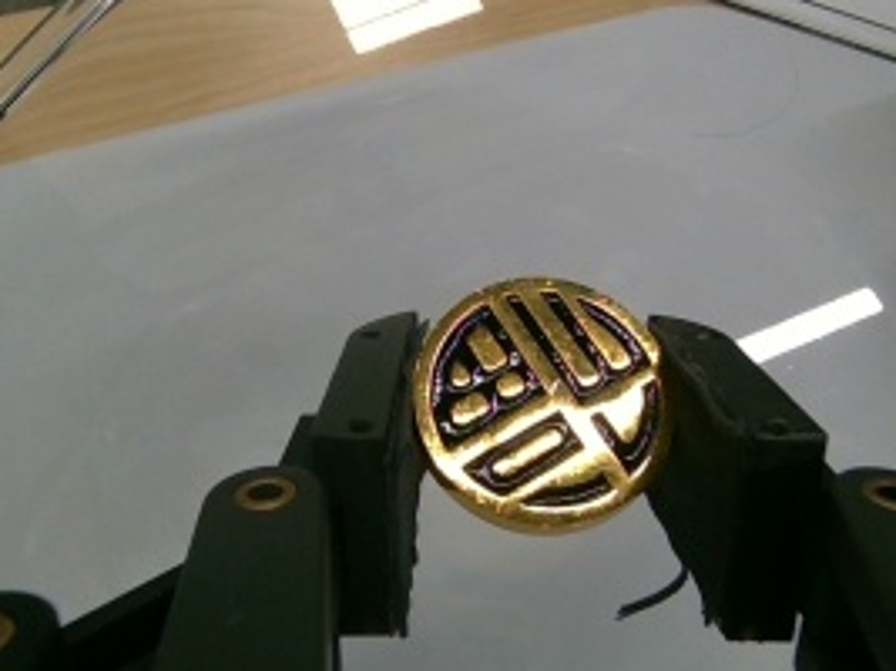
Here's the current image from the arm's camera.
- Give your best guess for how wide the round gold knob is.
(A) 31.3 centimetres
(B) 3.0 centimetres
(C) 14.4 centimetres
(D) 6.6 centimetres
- B
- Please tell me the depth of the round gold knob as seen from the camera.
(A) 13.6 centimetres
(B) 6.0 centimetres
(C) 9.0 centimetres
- C
